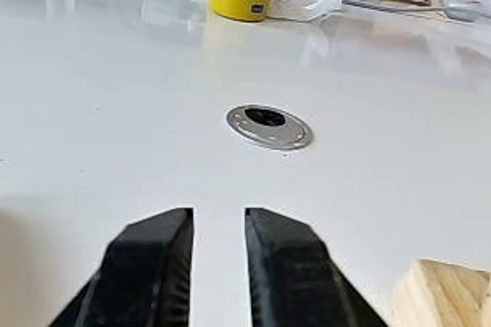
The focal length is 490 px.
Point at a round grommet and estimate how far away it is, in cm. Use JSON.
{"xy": [272, 129], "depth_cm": 31.5}
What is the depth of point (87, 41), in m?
0.399
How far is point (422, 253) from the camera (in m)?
0.236
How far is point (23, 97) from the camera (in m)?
0.300
